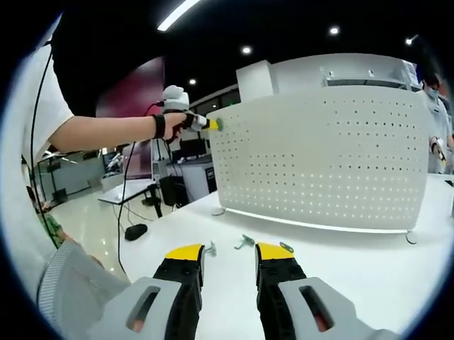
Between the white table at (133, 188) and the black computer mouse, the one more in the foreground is the black computer mouse.
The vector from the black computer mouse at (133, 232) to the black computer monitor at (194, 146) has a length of 286.2 cm.
